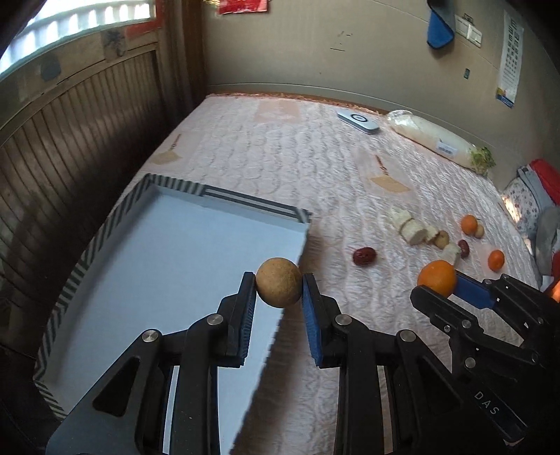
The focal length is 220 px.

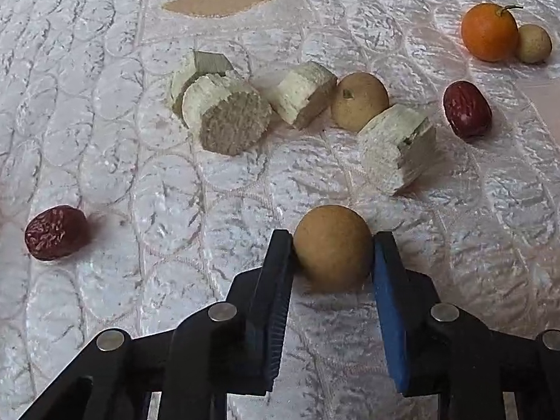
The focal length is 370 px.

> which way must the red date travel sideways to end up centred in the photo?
Left.
